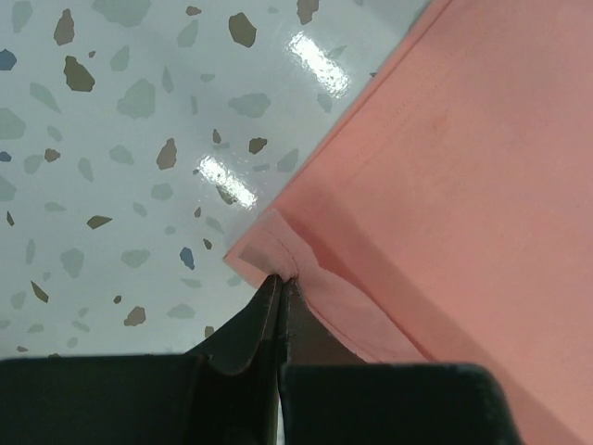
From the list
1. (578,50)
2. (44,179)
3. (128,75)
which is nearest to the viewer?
(578,50)

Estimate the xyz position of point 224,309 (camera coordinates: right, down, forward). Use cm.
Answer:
(-5.4, 5.8, 24.9)

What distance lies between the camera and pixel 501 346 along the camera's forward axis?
0.767ft

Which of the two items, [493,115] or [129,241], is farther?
[129,241]

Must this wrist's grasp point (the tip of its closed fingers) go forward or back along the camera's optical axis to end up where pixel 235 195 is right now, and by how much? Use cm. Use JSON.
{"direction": "forward", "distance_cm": 8.1}

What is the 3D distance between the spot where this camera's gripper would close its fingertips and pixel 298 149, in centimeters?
10.0

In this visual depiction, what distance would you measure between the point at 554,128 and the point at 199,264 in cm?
23.0

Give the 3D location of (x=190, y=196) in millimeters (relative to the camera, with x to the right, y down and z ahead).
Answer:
(-72, -19, 232)

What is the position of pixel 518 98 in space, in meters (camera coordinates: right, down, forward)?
(0.120, -0.071, 0.199)

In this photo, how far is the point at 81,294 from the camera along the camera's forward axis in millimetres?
258

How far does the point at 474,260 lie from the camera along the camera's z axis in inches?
8.77

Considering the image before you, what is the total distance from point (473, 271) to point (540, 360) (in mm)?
76

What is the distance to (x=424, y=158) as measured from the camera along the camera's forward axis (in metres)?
0.212

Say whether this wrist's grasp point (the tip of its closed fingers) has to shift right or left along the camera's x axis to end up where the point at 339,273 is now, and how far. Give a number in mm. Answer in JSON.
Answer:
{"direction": "right", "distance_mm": 32}

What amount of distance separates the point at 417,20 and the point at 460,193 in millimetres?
100

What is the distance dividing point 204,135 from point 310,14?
3.67 inches

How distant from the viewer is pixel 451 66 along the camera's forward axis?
19.9 centimetres

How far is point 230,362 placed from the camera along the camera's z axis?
6.9 cm

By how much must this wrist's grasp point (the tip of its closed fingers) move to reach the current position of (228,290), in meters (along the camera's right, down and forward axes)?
(-0.042, 0.020, 0.097)

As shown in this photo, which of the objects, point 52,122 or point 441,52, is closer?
point 441,52

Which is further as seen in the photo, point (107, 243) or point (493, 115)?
point (107, 243)

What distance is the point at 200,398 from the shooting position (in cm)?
3.9

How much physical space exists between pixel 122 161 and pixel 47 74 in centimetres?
6.9

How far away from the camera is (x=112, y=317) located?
0.260 meters

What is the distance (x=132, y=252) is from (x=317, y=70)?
169 millimetres

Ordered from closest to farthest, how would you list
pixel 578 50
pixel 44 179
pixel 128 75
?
1. pixel 578 50
2. pixel 128 75
3. pixel 44 179

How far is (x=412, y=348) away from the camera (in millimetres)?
237
